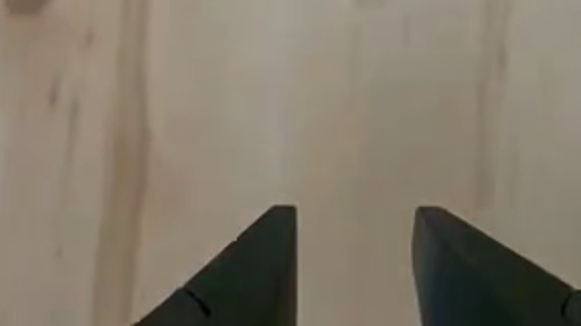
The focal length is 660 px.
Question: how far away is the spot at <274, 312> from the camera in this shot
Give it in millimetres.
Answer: 75

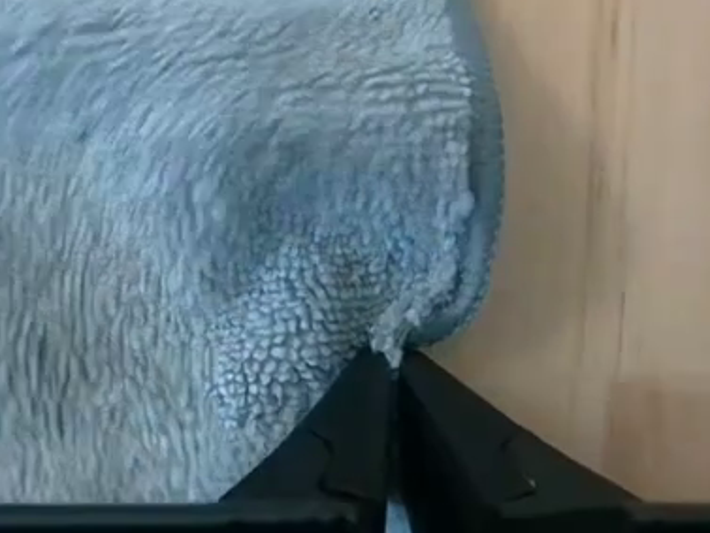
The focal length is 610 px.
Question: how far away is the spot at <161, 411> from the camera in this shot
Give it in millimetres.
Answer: 99

